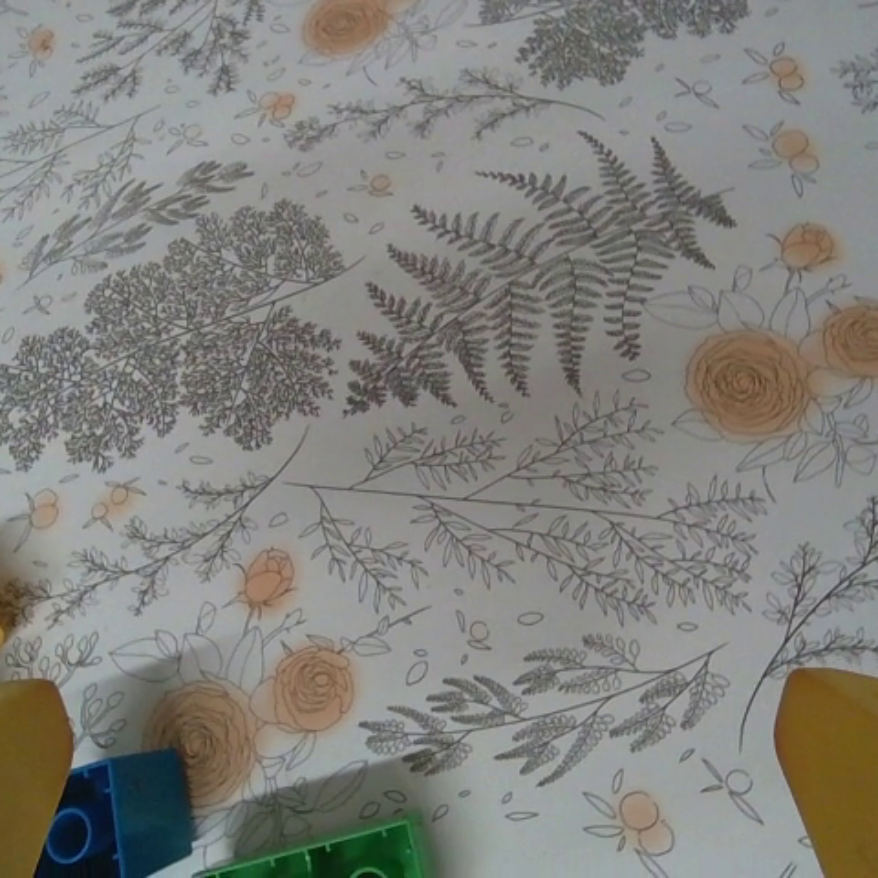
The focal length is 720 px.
### To bring the blue lego at column 123, row 814 to the green brick at column 392, row 849, is the motion to the right or to the left in the image? Return JSON.
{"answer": "right"}

### Hey, if I nudge the gripper 5 inches forward, are the fingertips going to end up short of the green brick at column 392, row 849? Return JSON.
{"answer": false}

